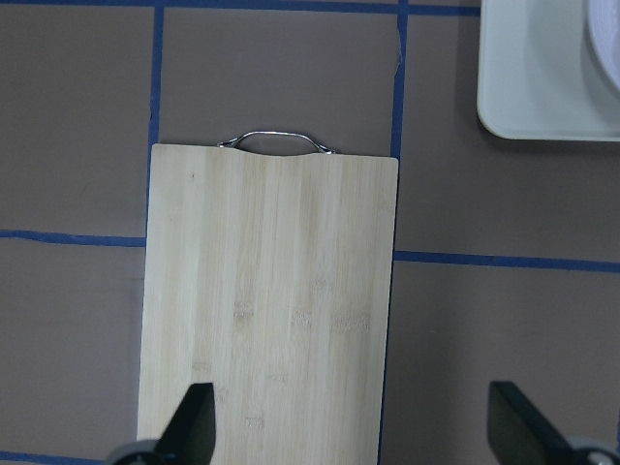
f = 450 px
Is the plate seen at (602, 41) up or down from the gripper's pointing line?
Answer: Up
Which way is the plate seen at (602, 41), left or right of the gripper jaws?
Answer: Right
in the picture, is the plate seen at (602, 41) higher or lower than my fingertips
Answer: Higher
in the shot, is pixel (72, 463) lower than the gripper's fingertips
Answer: Yes
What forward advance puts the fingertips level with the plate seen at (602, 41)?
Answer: 29.2 centimeters
